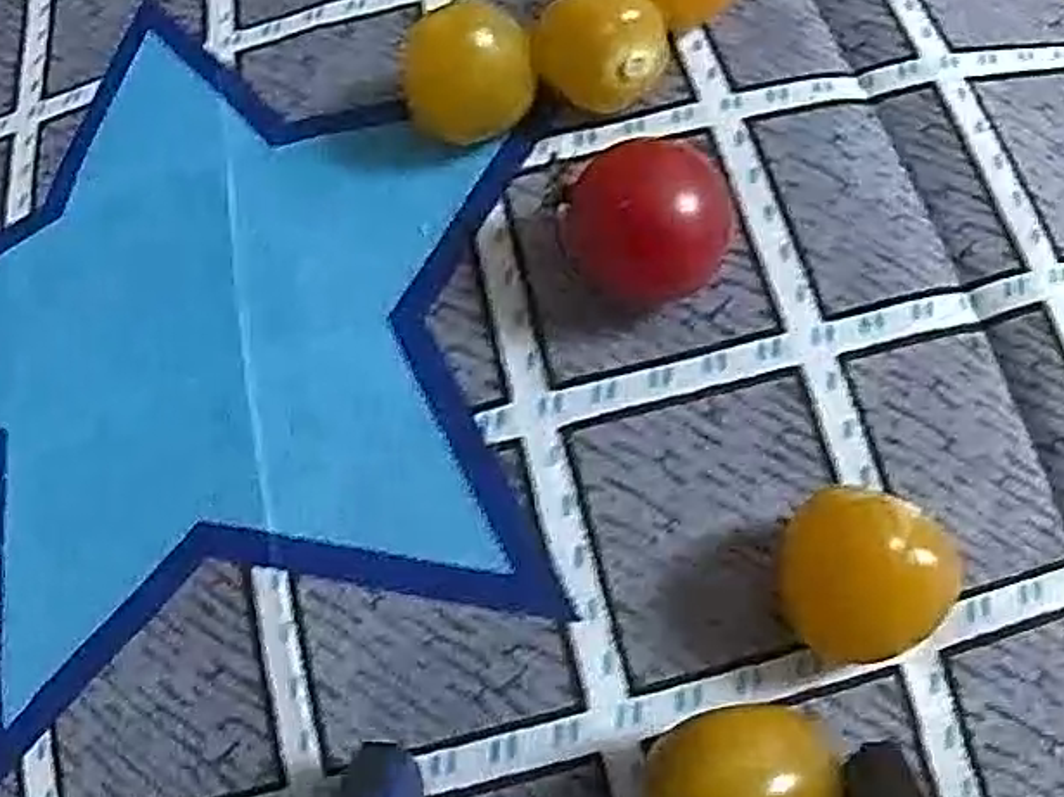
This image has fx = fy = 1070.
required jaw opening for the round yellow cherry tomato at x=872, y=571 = 2.1 cm
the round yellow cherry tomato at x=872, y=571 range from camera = 11.8 cm
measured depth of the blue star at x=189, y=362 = 14.6 cm
